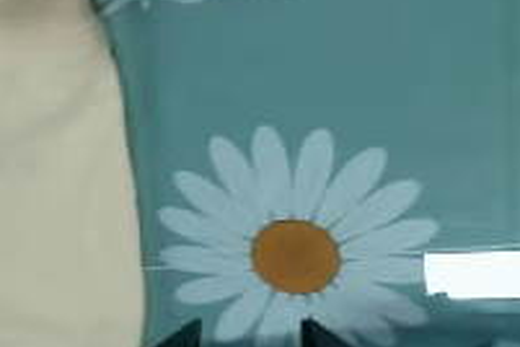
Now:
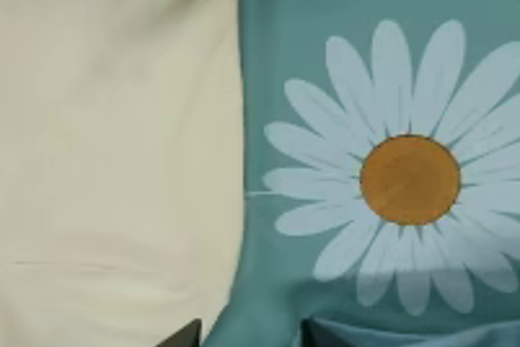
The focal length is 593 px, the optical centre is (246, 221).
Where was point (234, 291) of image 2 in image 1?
out of view
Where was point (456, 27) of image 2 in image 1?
[325, 134]
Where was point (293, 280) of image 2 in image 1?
hidden
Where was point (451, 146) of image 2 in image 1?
[329, 229]
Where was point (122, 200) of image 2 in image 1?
[23, 277]
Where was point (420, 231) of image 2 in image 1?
[308, 299]
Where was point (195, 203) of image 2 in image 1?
[96, 278]
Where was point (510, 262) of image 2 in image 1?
[387, 323]
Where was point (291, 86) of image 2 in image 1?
[180, 177]
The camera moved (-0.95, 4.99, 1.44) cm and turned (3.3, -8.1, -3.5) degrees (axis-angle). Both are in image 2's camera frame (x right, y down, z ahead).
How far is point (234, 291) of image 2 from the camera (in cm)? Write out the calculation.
In image 1: out of view, so can't triangulate
Depth ≈ 29.6 cm
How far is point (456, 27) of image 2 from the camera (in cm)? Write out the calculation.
In image 1: (325, 134)
Lens distortion: small
With the camera's turn undone = (325, 134) rotated by (-3.3, 8.1, 3.5) degrees = (416, 174)
Shift in y = 174 - 27 = 147 px
Pixels from centre = 174 - 221 = -47 px
Depth = (focal length · move down - pixels from centre · move ahead) / shift = (593 · 4.99 - (-47) · 1.44) / 147 = (2959.07 - (-67.68)) / 147 = 3026.75 / 147 = 20.6 cm
